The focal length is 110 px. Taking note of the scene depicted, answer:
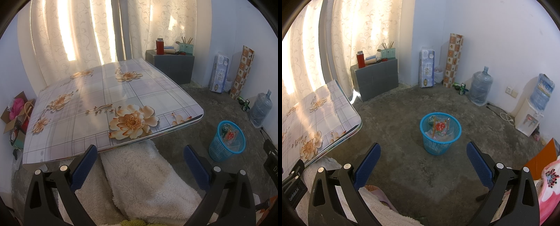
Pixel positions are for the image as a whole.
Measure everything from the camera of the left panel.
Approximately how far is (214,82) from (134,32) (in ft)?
3.486

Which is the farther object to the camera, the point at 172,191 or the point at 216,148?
the point at 216,148

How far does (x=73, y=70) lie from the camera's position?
93.7cm

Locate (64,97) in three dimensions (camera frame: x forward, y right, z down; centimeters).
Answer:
(34.9, -29.6, -7.8)

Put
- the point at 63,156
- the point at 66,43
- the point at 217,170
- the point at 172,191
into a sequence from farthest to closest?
the point at 66,43, the point at 63,156, the point at 172,191, the point at 217,170

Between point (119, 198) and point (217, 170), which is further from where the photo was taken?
point (119, 198)

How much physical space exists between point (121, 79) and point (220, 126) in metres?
0.608

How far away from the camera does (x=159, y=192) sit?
0.456 feet

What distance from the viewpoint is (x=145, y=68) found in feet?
1.534

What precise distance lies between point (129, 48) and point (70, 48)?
2.075ft

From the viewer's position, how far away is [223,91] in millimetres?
1087

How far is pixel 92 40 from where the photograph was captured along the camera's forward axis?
0.786m

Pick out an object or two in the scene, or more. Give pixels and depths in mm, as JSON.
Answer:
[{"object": "low table", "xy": [111, 97], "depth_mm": 313}, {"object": "basket", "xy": [226, 148], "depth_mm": 396}]

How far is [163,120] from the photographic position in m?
0.238

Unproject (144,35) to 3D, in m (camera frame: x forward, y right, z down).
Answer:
(0.908, 0.067, -0.880)

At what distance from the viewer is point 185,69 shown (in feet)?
3.457

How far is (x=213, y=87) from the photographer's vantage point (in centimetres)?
104.2

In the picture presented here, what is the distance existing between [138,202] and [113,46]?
1244 millimetres
